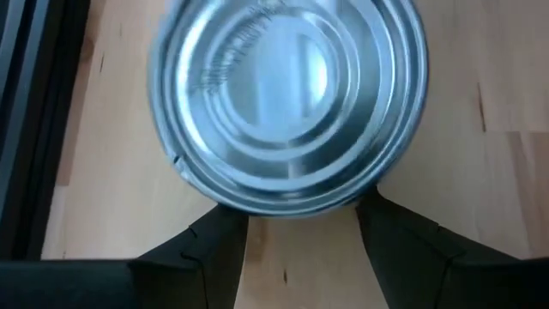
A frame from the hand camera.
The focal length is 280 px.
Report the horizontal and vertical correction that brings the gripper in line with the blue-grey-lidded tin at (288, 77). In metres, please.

0.007 m to the left, 0.050 m up

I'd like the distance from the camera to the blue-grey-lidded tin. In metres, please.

~0.075 m

